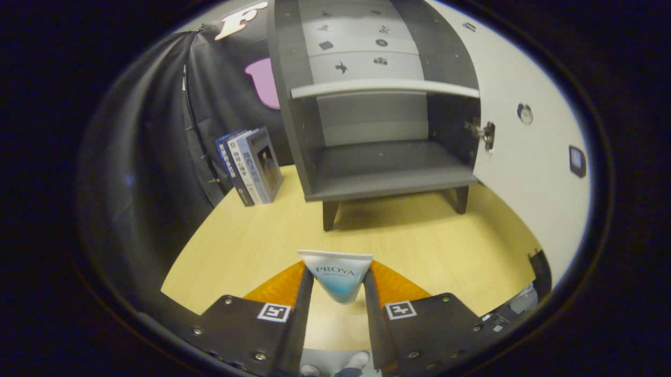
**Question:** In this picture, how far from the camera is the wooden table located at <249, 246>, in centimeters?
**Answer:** The distance from the camera to the wooden table located at <249, 246> is 38.5 centimeters.

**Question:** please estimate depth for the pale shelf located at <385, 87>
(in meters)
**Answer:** The estimated depth of the pale shelf located at <385, 87> from the camera is 0.215 meters.

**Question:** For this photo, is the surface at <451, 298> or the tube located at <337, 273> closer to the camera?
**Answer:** In this photo, of the surface at <451, 298> and the tube located at <337, 273>, the one closer to the camera is the surface at <451, 298>.

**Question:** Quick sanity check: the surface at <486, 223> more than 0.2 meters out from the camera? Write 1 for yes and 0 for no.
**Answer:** 1

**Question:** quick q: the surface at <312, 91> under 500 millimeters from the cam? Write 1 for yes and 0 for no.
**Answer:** 1

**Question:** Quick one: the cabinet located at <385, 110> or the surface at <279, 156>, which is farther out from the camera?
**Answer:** Depth comparison of the surface at <279, 156> and the cabinet located at <385, 110>: the farther is the surface at <279, 156>.

